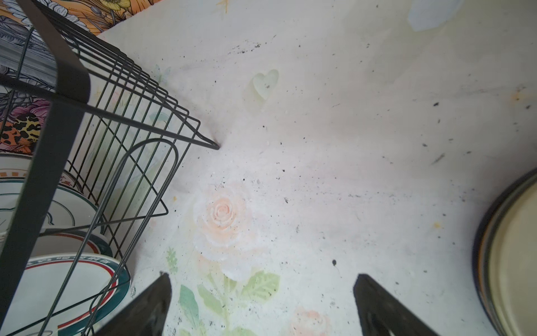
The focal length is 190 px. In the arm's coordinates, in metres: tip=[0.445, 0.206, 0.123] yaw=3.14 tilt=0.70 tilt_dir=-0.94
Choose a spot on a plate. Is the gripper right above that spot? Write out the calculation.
Plate: at (45, 271)
Where the gripper would land: (308, 238)
Gap right in the picture ≈ -0.287 m
Gap up in the picture ≈ -0.039 m
Picture right, in the arm's axes = (cos(yaw), sin(yaw)) = (cos(3.14), sin(3.14)) = (-1.000, 0.002)
Picture up, in the arm's axes = (-sin(yaw), cos(yaw)) = (-0.002, -1.000)
Move = gap right * picture right + gap up * picture up = -0.287 * (-1.000, 0.002) + (-0.039) * (-0.002, -1.000) = (0.287, 0.038) m
Target = tip + move = (0.445, 0.206) + (0.287, 0.038) = (0.732, 0.244) m
Distance to move = sqrt(0.287^2 + 0.038^2) = 0.290 m
Lined up (within 0.02 m)? 0.290 >= 0.02, so no
